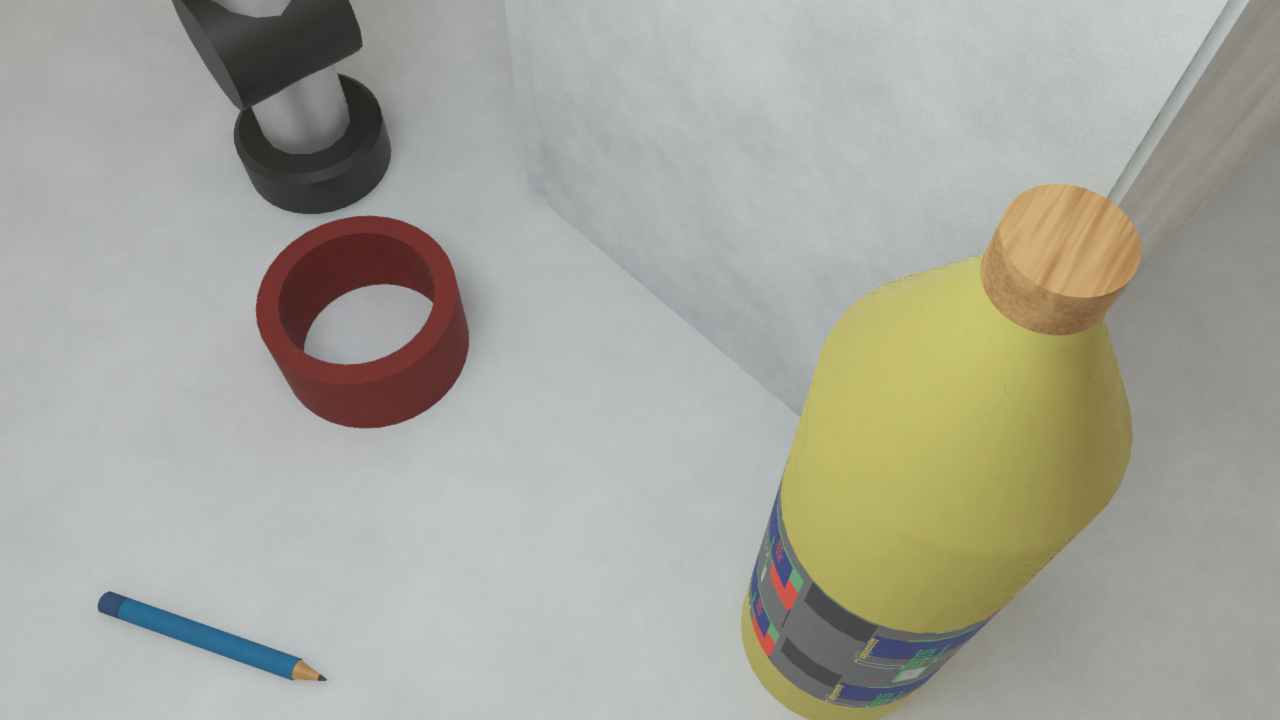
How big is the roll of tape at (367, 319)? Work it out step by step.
Real size ≈ 10.7 cm
Endpoints: (315, 228), (420, 412)
Size in pixels = √((420 − 315)² + (412 − 228)²) = 212 px
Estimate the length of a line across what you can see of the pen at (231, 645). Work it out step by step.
Real size ≈ 11.3 cm
Endpoints: (99, 599), (326, 679)
Size in pixels = √((326 − 99)² + (679 − 599)²) = 241 px
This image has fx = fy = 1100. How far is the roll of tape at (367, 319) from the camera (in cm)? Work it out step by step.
Distance from the camera = focal length × real size ÷ size in pixels = 1100 × 10.7 ÷ 212 = 55.5 cm
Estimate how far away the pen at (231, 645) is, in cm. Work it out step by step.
Distance from the camera = focal length × real size ÷ size in pixels = 1100 × 11.3 ÷ 241 = 51.6 cm
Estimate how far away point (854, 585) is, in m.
0.339
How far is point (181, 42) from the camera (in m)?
0.685
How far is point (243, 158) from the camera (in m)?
0.601
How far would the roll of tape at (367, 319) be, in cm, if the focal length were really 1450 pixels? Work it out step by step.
Distance from the camera = focal length × real size ÷ size in pixels = 1450 × 10.7 ÷ 212 = 73.2 cm
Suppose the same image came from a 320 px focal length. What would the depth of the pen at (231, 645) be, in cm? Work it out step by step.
Distance from the camera = focal length × real size ÷ size in pixels = 320 × 11.3 ÷ 241 = 15.0 cm
